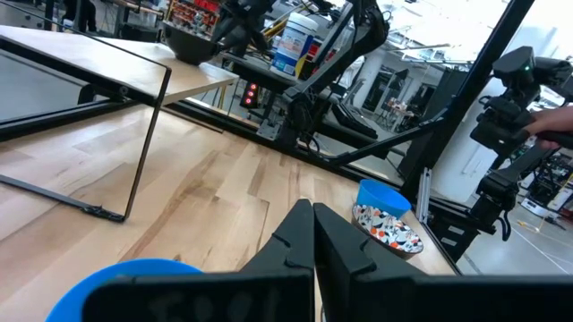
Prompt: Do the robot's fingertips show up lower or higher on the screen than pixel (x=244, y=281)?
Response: higher

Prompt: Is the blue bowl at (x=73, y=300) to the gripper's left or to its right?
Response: left

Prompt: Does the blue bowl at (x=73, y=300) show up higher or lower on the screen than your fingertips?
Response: lower

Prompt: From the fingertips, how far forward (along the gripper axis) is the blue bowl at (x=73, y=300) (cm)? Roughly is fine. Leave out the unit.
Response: 5

